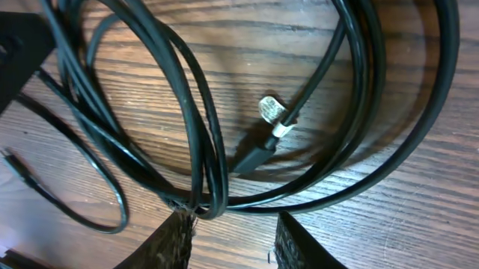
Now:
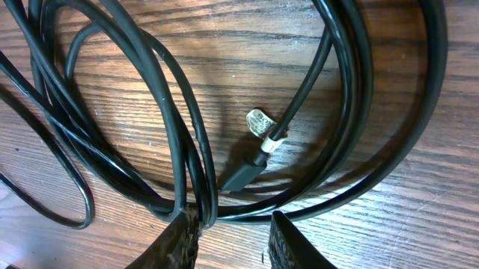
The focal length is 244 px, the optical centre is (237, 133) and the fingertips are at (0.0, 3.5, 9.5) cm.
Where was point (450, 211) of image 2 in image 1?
[443, 193]
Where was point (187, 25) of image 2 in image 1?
[206, 15]
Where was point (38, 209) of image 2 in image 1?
[42, 193]
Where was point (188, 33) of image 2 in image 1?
[207, 23]
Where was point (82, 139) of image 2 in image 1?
[101, 128]
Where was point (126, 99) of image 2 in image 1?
[141, 85]
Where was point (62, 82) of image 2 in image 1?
[83, 70]
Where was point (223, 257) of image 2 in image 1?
[227, 239]
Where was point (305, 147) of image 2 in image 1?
[313, 133]
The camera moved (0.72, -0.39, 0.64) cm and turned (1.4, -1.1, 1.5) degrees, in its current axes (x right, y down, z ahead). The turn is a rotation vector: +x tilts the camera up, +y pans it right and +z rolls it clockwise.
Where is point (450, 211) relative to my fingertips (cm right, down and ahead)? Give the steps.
In image 1: (443, 193)
Lens distortion: small
With the camera's turn undone = (443, 193) rotated by (-1.4, 1.1, -1.5) degrees = (454, 195)
Shift in y = 195 - 211 = -16 px
Pixels from centre = 195 - 133 = 62 px
Depth = (focal length * move down - pixels from centre * move ahead) / shift = (244 * (-0.39) - 62 * 0.64) / (-16) = (-95.16 - 39.68) / (-16) = -134.84 / (-16) = 8.4 cm
Right of the camera = (x - centre x) * depth / focal length = (450 - 237) * 8.4 / 244 = 7.3 cm
Down from the camera = (y - centre y) * depth / focal length = (211 - 133) * 8.4 / 244 = 2.7 cm
Offset = (right, down, depth) - fingertips = (7.3, 2.7, 8.4) - (0.0, 3.5, 9.5) = (7.3, -0.8, -1.1) cm
Would closing now pinch that exact spot? no
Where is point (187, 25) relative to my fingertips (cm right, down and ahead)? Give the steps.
In image 1: (206, 15)
Lens distortion: small
With the camera's turn undone = (206, 15) rotated by (-1.4, 1.1, -1.5) degrees = (208, 23)
Shift in x = 208 - 187 = 21 px
Pixels from centre = 208 - 237 = -29 px
Depth = (focal length * move right - pixels from centre * move ahead) / shift = (244 * 0.72 - (-29) * 0.64) / 21 = (175.68 - (-18.56)) / 21 = 194.24 / 21 = 9.2 cm
Right of the camera = (x - centre x) * depth / focal length = (187 - 237) * 9.2 / 244 = -1.9 cm
Down from the camera = (y - centre y) * depth / focal length = (25 - 133) * 9.2 / 244 = -4.1 cm
Offset = (right, down, depth) - fingertips = (-1.9, -4.1, 9.2) - (0.0, 3.5, 9.5) = (-1.9, -7.6, -0.3) cm
Would closing now pinch that exact spot? no
